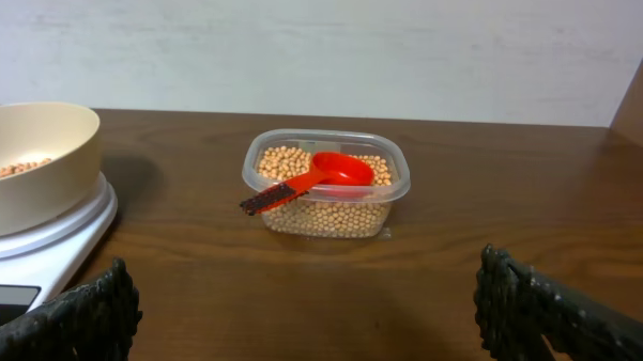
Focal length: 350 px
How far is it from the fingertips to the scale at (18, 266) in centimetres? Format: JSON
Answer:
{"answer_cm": 29.4}
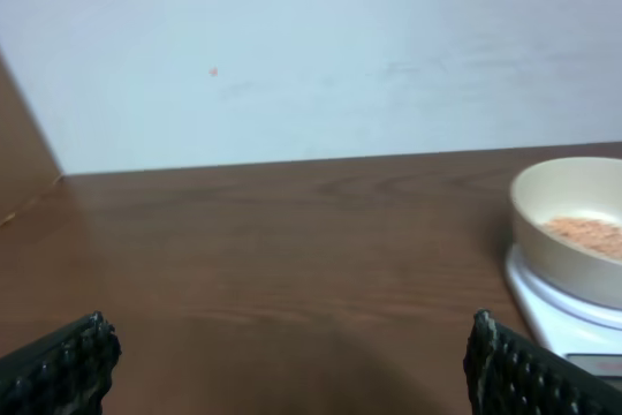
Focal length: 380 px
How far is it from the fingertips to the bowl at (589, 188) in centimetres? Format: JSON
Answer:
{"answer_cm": 41.5}
